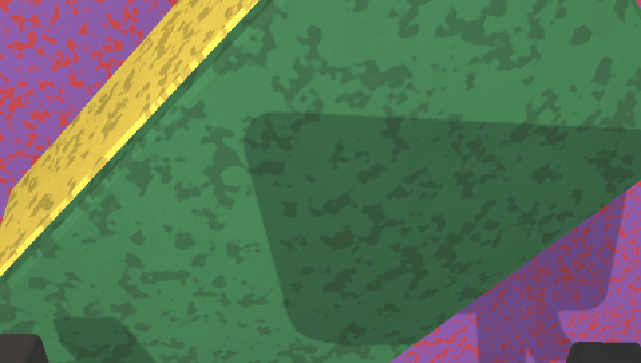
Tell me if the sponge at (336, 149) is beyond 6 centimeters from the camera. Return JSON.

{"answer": true}

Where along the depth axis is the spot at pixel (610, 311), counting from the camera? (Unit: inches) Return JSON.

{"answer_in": 8.1}

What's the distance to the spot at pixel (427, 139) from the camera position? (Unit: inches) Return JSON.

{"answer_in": 4.0}

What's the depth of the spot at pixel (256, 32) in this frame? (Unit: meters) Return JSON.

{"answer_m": 0.086}

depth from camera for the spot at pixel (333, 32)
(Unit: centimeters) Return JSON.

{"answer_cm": 8.8}

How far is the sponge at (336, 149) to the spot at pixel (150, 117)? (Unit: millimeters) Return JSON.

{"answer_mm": 29}

